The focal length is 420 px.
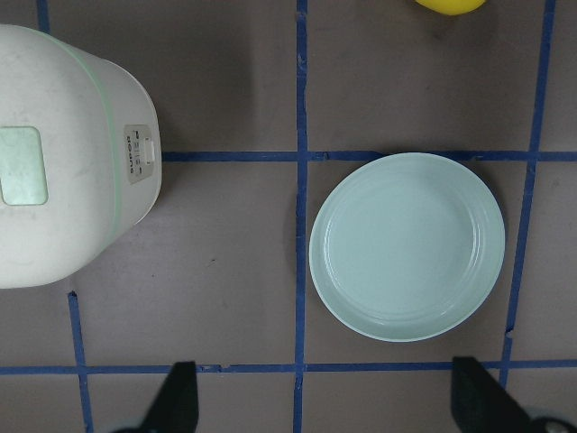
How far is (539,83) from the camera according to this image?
0.414m

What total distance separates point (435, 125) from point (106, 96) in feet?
0.998

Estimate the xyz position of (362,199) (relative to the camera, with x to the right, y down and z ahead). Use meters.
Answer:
(0.070, -0.014, 0.425)

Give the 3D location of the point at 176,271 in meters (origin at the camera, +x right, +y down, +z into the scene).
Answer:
(-0.126, 0.062, 0.448)

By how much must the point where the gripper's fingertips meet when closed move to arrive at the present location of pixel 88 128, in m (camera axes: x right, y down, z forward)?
(-0.132, -0.111, 0.087)

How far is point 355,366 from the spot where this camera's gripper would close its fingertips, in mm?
345

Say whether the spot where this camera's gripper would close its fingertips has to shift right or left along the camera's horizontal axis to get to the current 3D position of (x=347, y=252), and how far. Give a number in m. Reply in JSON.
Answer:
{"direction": "right", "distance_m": 0.045}

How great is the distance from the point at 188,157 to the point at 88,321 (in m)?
0.216

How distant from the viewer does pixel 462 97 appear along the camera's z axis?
1.362 feet

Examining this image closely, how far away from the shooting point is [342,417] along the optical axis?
49.3 centimetres

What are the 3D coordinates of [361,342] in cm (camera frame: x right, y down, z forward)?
(7.6, 14.6, 47.2)

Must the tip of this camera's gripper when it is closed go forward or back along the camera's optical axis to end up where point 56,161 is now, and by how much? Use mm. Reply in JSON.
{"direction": "forward", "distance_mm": 81}

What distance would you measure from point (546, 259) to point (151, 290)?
43.3cm

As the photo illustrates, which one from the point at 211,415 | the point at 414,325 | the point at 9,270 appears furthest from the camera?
the point at 211,415

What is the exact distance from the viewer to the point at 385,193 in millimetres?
426

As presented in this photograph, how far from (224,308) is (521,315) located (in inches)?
13.16

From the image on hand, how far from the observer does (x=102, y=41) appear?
0.396m

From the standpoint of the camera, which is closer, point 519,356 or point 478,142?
point 478,142

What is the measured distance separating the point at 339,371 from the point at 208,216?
23.1cm

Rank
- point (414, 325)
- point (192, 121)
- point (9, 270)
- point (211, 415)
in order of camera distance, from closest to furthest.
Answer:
point (9, 270), point (192, 121), point (414, 325), point (211, 415)

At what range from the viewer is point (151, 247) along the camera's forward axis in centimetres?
44.1

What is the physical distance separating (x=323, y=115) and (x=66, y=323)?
35.8 cm

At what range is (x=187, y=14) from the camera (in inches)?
15.44

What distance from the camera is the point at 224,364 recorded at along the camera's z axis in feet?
1.553

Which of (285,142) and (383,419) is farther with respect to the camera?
(383,419)

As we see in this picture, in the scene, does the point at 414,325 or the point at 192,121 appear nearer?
the point at 192,121

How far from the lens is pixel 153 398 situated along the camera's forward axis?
0.482 metres
